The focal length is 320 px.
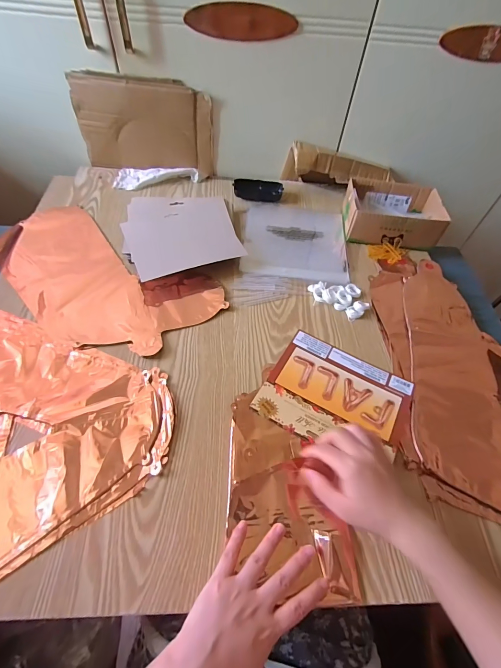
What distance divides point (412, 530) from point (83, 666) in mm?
827

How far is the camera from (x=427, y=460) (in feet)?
1.36

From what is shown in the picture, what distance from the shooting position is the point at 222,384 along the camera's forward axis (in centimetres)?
46.3

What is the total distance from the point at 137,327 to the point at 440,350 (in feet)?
1.59

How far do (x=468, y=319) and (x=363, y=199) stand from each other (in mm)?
332

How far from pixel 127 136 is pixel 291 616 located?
871 millimetres

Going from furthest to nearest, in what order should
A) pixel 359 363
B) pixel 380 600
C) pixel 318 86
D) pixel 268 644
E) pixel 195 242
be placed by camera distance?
pixel 318 86, pixel 195 242, pixel 359 363, pixel 380 600, pixel 268 644

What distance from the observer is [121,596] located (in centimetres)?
32.0

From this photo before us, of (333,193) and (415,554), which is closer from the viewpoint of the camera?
(415,554)

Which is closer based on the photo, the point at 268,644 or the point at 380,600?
the point at 268,644

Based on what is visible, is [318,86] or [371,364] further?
[318,86]

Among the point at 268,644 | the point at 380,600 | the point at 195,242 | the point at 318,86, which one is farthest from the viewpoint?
the point at 318,86

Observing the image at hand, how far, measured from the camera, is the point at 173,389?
0.45m

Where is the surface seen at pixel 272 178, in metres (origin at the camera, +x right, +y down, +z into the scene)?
(0.056, -0.399, 0.827)

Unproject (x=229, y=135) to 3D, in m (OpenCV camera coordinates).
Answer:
(-0.047, -0.447, 0.728)

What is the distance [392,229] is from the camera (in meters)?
0.63

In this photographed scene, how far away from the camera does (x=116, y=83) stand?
63.5cm

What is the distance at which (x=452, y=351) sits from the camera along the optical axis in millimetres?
517

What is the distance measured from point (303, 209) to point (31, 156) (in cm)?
73.9

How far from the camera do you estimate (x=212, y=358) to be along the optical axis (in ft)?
1.60

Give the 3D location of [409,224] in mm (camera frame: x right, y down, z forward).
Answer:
(304, -209, 617)

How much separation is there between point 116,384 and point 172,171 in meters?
0.53

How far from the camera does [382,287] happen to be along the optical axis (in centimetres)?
58.9
